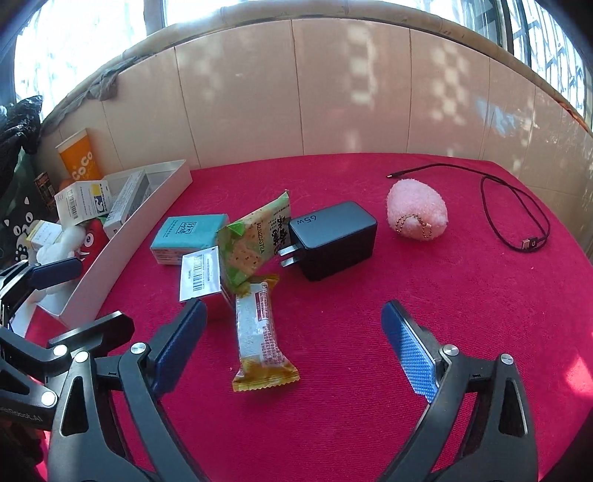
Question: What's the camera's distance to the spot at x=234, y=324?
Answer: 160 mm

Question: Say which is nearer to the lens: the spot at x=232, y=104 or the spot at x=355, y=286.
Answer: The spot at x=355, y=286

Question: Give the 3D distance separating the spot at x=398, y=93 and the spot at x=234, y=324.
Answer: 411 mm

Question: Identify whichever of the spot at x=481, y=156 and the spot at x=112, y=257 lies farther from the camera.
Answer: The spot at x=481, y=156

